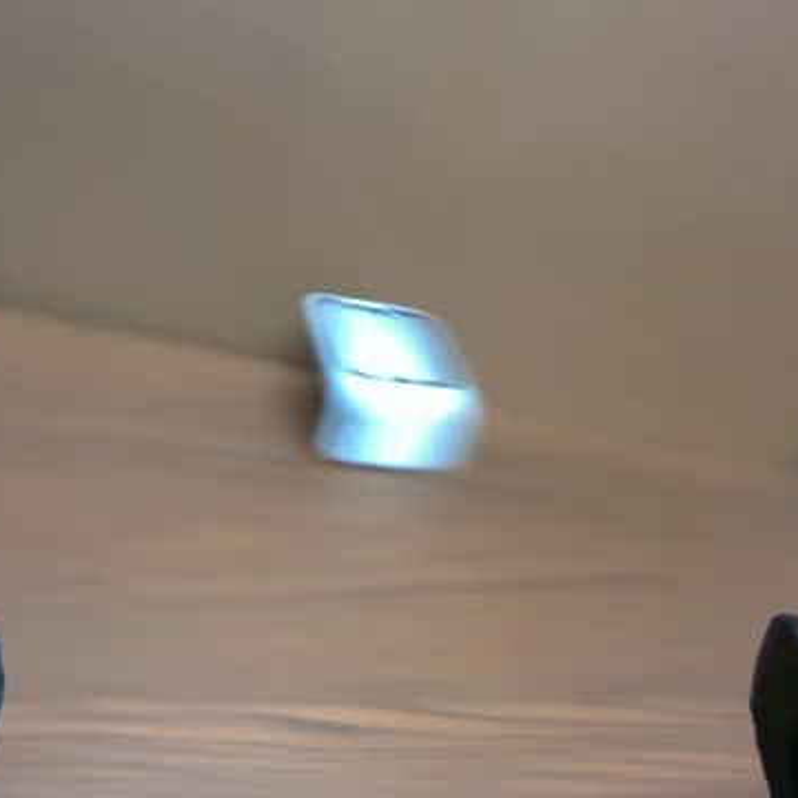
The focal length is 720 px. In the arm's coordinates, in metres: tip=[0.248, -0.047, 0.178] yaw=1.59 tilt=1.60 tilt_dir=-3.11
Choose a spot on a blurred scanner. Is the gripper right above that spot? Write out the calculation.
Blurred scanner: at (389, 384)
Going straight down, the gripper lands: below the picture
Error right in the picture ≈ 0.065 m
Error up in the picture ≈ 0.402 m
Picture right, in the arm's axes = (cos(yaw), sin(yaw)) = (cos(1.59), sin(1.59)) = (-0.019, 1.000)
Picture up, in the arm's axes = (-sin(yaw), cos(yaw)) = (-1.000, -0.019)
Move = error right * picture right + error up * picture up = 0.065 * (-0.019, 1.000) + 0.402 * (-1.000, -0.019) = (-0.403, 0.057) m
New position = tip + move = (0.248, -0.047) + (-0.403, 0.057) = (-0.155, 0.010) m
Distance to move = sqrt((-0.403)^2 + 0.057^2) = 0.407 m
Lined up (within 0.02 m)? 0.407 >= 0.02, so no
